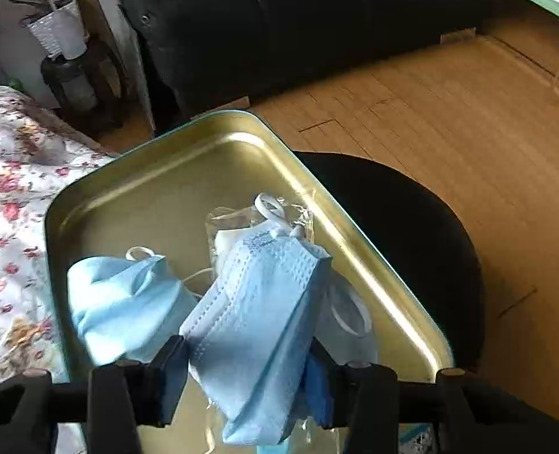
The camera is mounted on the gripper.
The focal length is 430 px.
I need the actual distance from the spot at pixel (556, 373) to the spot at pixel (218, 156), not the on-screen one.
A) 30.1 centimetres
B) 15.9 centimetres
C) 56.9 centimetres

C

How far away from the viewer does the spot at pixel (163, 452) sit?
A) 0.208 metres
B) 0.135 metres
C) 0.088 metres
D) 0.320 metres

A

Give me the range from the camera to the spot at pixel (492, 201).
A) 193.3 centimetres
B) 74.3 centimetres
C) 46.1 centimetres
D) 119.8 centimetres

B

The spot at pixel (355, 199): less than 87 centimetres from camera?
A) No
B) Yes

B

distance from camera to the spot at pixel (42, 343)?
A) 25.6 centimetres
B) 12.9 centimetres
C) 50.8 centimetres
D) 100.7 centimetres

A

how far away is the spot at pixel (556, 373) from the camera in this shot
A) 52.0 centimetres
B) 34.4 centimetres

A

